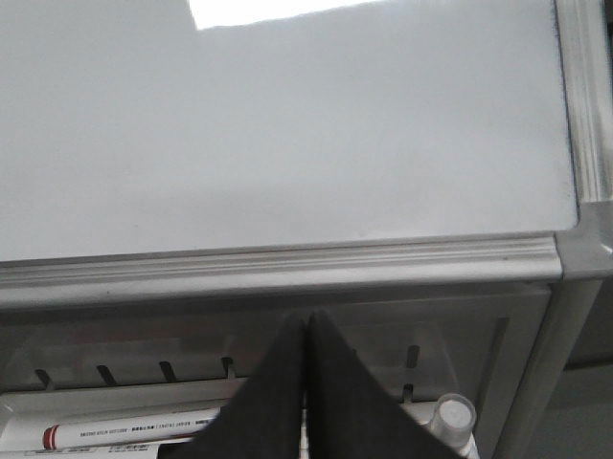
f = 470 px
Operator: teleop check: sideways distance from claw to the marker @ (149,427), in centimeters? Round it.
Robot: left by 10
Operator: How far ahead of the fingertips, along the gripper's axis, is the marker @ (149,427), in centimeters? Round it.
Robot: 13
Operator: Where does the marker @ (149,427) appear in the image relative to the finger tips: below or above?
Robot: below
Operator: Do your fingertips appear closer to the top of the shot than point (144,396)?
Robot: yes
